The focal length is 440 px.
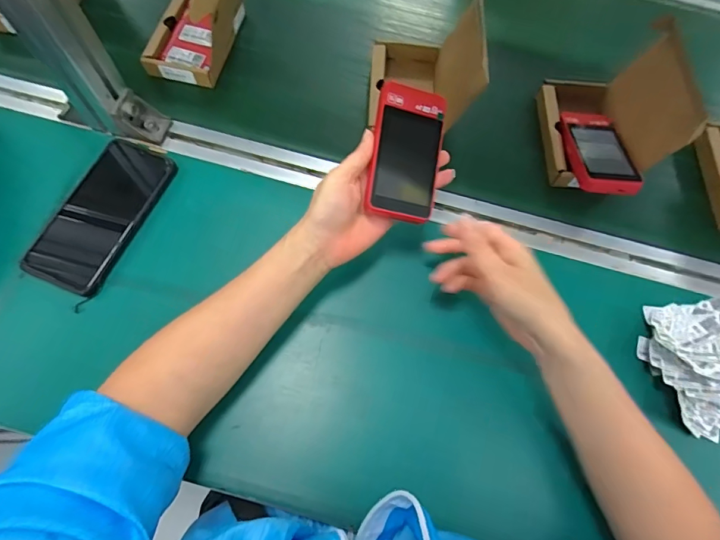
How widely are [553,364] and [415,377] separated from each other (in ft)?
0.478

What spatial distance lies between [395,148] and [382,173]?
0.087 ft

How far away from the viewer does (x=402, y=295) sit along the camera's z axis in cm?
44.8

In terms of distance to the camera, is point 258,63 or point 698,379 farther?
point 258,63

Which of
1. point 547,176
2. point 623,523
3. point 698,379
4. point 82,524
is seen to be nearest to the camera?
point 82,524

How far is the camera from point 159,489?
10.92 inches

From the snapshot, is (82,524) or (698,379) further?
(698,379)

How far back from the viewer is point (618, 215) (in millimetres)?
503

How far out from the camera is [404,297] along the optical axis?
17.62 inches

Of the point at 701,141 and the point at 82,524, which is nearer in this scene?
the point at 82,524

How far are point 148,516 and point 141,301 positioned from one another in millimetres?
222

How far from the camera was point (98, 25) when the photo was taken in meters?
0.524

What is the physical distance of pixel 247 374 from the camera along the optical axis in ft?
1.291

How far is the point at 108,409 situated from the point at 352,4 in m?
0.636

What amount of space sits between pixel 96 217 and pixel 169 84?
185 mm

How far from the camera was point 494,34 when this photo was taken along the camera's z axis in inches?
27.49

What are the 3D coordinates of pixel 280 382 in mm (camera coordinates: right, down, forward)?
(-75, 106, 409)

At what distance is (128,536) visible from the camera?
24.3cm

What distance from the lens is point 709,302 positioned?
41.8 cm

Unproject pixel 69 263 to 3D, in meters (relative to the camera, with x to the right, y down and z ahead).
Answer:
(-0.294, -0.007, 0.444)

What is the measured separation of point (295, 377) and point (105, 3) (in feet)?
1.800

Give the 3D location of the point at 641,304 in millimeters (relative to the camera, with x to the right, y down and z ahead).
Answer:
(293, 36, 452)

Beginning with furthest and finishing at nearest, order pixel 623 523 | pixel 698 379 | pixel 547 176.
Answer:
pixel 547 176, pixel 698 379, pixel 623 523
